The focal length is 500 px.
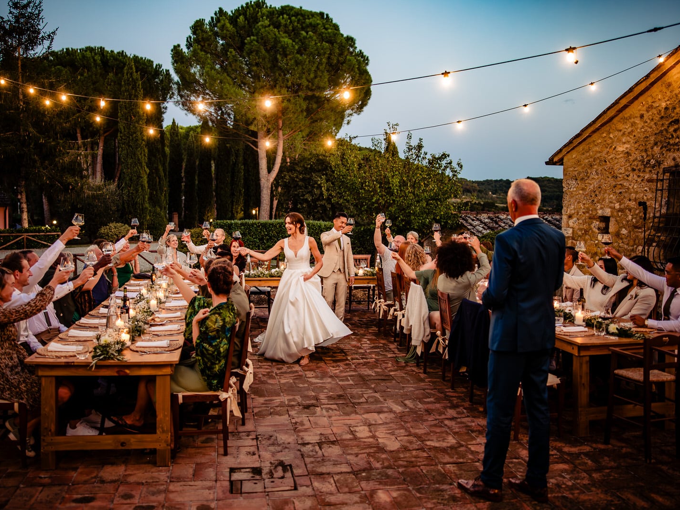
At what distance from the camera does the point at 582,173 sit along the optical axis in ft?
32.0

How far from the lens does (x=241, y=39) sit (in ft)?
61.7

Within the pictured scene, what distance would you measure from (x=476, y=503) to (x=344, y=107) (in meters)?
19.0

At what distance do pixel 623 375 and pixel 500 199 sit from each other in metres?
23.7

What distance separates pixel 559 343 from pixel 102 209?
23.6 metres

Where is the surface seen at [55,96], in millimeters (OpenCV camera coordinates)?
(-12456, -6917, 21805)

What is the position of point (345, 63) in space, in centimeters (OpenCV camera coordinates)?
(22, -731, 1926)

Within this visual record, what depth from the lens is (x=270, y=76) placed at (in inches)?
725

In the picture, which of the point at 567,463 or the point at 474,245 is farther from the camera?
the point at 474,245

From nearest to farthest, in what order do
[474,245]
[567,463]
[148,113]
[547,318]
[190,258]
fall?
[547,318] < [567,463] < [474,245] < [190,258] < [148,113]

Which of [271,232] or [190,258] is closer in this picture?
[190,258]

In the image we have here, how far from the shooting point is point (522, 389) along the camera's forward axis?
2.97m

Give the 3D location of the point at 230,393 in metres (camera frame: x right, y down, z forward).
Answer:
(-0.78, 0.99, 3.58)

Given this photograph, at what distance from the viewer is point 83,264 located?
522 inches

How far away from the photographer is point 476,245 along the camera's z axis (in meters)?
5.35

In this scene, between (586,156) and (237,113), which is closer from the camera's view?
(586,156)

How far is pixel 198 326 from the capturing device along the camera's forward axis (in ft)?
11.7

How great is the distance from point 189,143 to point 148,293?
2630cm

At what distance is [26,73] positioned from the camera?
2097 centimetres

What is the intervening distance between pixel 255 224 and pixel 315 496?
13.6 m

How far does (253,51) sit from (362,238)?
825 cm

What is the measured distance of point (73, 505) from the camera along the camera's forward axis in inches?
110

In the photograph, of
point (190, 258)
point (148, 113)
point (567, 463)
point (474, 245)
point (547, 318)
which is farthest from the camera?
point (148, 113)
